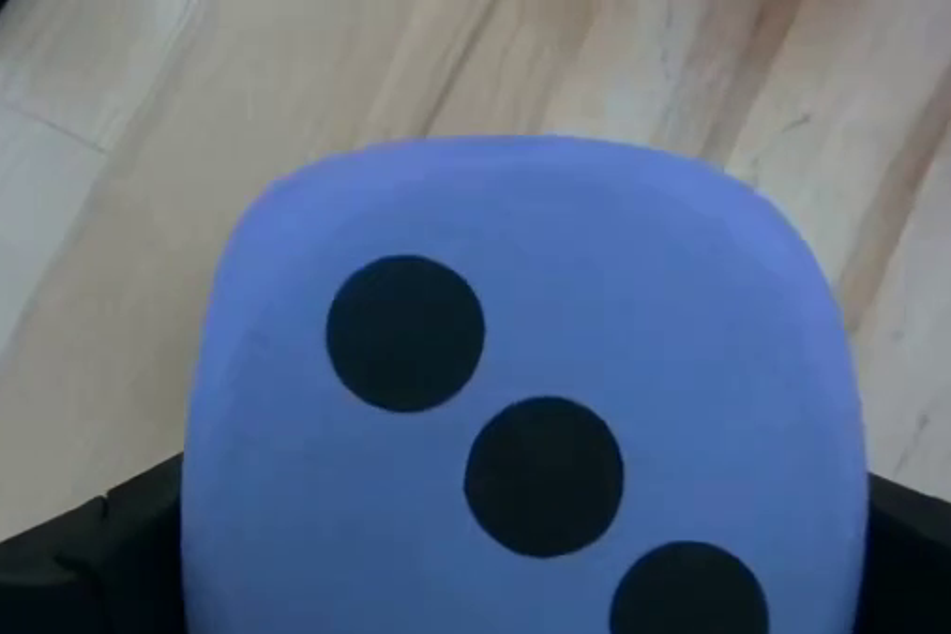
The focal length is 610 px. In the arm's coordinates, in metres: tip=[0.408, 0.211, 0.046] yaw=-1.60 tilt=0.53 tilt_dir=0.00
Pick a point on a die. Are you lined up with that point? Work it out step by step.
Die: pixel (526, 469)
Where the gripper would land: (486, 446)
Gap right in the image ≈ 0.001 m
Gap up in the image ≈ -0.002 m
Image right, in the arm's axes = (cos(yaw), sin(yaw)) = (cos(-1.60), sin(-1.60)) = (-0.029, -1.000)
Image up, in the arm's axes = (-sin(yaw), cos(yaw)) = (1.000, -0.029)
Move = gap right · image right + gap up · image up = 0.001 · (-0.029, -1.000) + (-0.002) · (1.000, -0.029) = (-0.002, -0.001) m
Target = tip + move = (0.408, 0.211) + (-0.002, -0.001) = (0.406, 0.210) m
Length of the move = √((-0.002)² + (-0.001)²) = 0.002 m
Lined up (within 0.02 m)? 0.002 < 0.02, so yes
